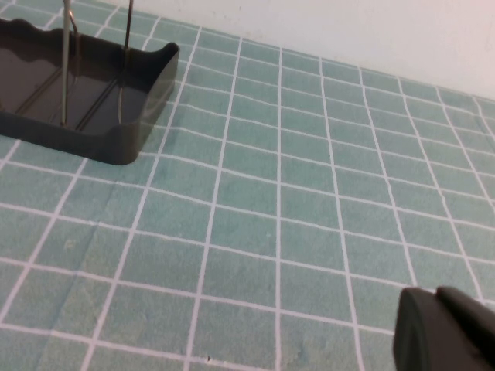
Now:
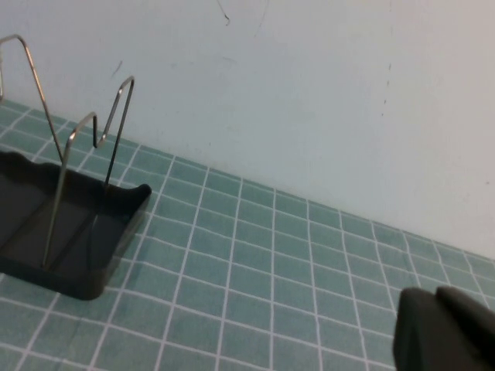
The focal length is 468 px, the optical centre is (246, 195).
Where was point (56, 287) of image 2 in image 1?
[82, 152]
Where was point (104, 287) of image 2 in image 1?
[139, 153]
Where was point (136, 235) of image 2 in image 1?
[168, 103]
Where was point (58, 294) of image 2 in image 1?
[85, 160]
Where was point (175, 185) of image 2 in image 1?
[206, 55]
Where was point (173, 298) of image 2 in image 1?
[219, 163]
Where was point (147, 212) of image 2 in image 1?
[177, 81]
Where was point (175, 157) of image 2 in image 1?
[201, 27]
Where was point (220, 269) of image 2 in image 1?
[267, 135]
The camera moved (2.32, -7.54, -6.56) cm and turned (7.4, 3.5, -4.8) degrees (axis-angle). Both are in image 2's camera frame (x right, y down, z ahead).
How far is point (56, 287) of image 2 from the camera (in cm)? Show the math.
Same point in image 1: (82, 152)
Lens distortion: small
Corrected for the turn = (82, 152) rotated by (-7.4, -3.5, 4.8) degrees = (52, 197)
Disparity in y = 197 - 287 = -90 px
Pixels from centre = 197 - 195 = 2 px
Depth = (focal length × move down - pixels from centre × move ahead) / disparity = (468 × (-7.54) - 2 × (-6.56)) / (-90) = (-3528.72 - (-13.12)) / (-90) = -3515.6 / (-90) = 39.1 cm
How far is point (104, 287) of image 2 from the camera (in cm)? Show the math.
Same point in image 1: (139, 153)
Lens distortion: small
Corrected for the turn = (139, 153) rotated by (-7.4, -3.5, 4.8) degrees = (110, 203)
Disparity in y = 203 - 287 = -84 px
Pixels from centre = 203 - 195 = 8 px
Depth = (focal length × move down - pixels from centre × move ahead) / disparity = (468 × (-7.54) - 8 × (-6.56)) / (-84) = (-3528.72 - (-52.48)) / (-84) = -3476.24 / (-84) = 41.4 cm
